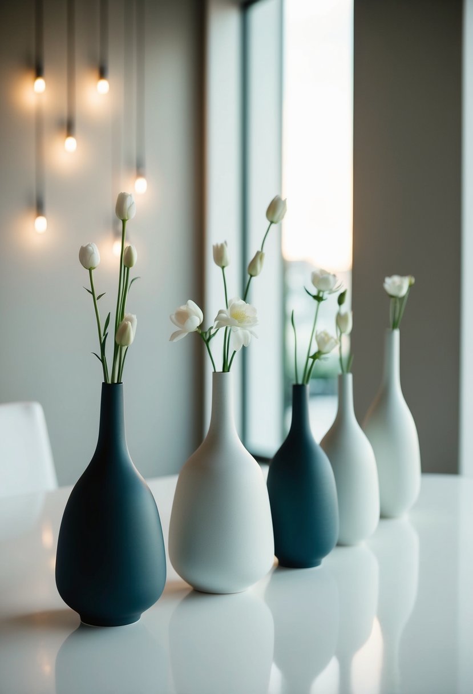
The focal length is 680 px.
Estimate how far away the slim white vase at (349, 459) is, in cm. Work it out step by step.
Edges: (339, 375), (367, 538)
Physical size ~ 25.8 cm
Apparent size = sqrt((367 - 339)**2 + (538 - 375)**2) = 165 px
Depth = focal length * physical size / apparent size = 680 * 25.8 / 165 = 106.3 cm
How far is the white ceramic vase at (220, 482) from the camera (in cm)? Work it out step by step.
Edges: (220, 371), (220, 594)
Physical size ~ 27.7 cm
Apparent size = 594 - 371 = 223 px
Depth = focal length * physical size / apparent size = 680 * 27.7 / 223 = 84.5 cm
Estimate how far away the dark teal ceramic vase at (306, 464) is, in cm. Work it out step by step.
Edges: (294, 385), (313, 567)
Physical size ~ 25.6 cm
Apparent size = sqrt((313 - 294)**2 + (567 - 385)**2) = 183 px
Depth = focal length * physical size / apparent size = 680 * 25.6 / 183 = 95.1 cm
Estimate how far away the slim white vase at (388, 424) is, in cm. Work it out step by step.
Edges: (387, 331), (416, 499)
Physical size ~ 30.7 cm
Apparent size = sqrt((416 - 387)**2 + (499 - 331)**2) = 170 px
Depth = focal length * physical size / apparent size = 680 * 30.7 / 170 = 122.8 cm
